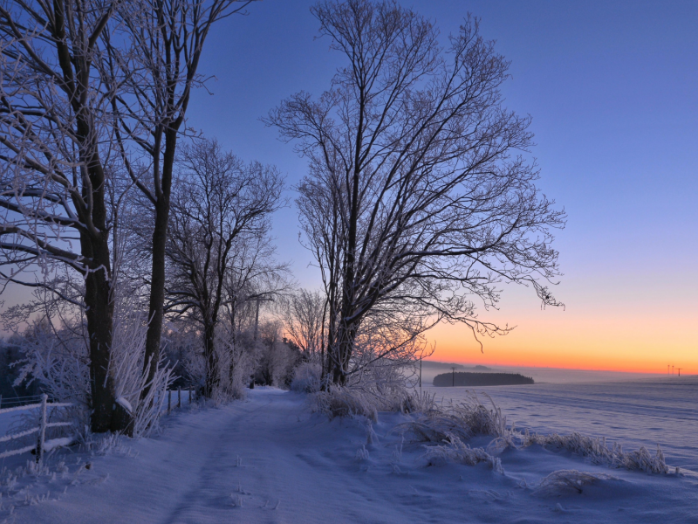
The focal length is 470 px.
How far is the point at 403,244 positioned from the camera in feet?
39.0

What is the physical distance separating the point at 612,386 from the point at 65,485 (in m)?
31.0

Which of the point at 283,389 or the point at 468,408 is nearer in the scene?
the point at 468,408

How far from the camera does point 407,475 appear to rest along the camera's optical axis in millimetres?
6032

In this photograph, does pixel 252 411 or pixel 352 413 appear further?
pixel 252 411

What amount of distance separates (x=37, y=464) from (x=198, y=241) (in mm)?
14066

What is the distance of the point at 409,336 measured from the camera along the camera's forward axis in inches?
451

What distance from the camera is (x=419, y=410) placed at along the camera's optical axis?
1068 cm

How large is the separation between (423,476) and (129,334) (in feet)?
17.3

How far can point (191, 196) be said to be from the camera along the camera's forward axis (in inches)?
714

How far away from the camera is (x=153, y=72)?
24.5 feet

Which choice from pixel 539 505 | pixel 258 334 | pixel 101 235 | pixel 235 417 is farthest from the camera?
pixel 258 334

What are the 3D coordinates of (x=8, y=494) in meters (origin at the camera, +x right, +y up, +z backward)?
(-2.96, -2.02, -3.98)

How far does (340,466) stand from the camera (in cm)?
686

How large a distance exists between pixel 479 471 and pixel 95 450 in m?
4.90

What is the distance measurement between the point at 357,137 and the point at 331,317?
16.5 ft

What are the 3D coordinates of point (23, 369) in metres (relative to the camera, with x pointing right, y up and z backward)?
(-5.02, -1.66, -7.05)

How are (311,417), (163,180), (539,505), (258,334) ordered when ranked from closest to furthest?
(539,505) < (163,180) < (311,417) < (258,334)

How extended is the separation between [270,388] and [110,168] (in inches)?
1294

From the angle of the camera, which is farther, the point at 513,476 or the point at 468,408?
the point at 468,408

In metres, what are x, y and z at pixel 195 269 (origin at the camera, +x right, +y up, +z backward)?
(-5.96, -0.29, -17.94)

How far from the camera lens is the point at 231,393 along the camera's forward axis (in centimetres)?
1987

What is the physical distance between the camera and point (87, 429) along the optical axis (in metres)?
6.51
